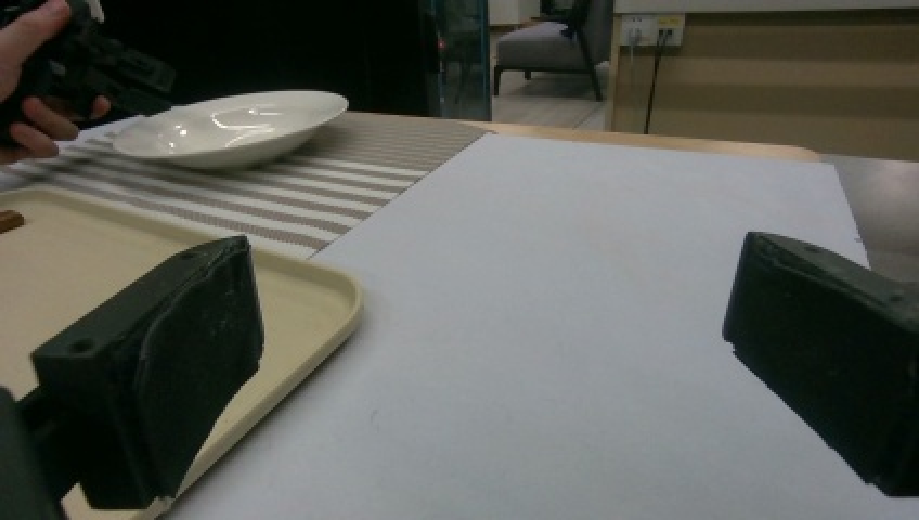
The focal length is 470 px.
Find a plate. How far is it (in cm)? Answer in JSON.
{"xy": [233, 124], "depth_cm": 51.6}
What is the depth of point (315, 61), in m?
1.330
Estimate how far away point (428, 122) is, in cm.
53.0
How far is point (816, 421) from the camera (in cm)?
7.3
